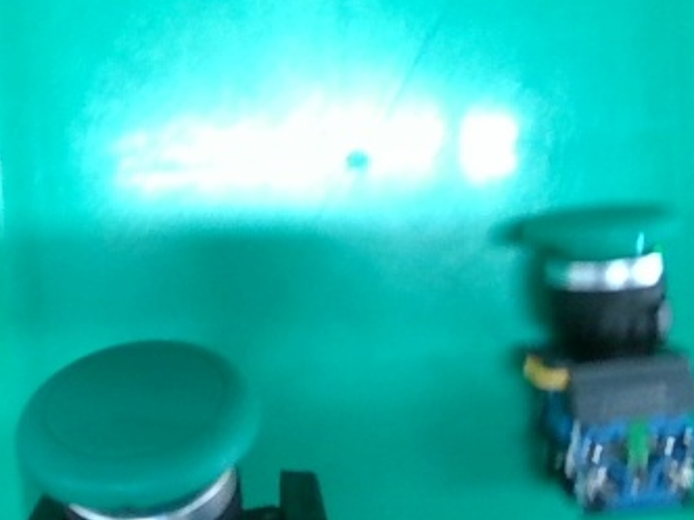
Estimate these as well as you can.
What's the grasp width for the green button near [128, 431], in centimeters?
Probably around 3.7 centimeters.
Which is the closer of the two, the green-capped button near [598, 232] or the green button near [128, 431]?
The green button is closer to the camera.
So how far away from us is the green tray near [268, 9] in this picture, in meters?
Estimated at 0.236 meters.
